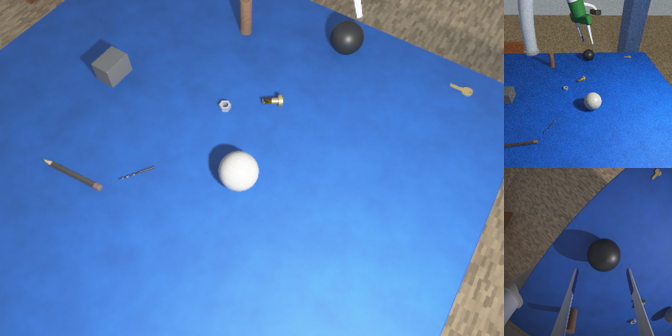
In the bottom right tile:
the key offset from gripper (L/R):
14.4 cm right.
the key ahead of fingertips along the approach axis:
17.2 cm.
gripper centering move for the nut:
10.4 cm right; 27.8 cm down.
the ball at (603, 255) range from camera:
17.6 cm.
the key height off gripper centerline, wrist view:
15.2 cm up.
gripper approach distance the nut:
1.4 cm.
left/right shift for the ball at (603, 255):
0.2 cm right.
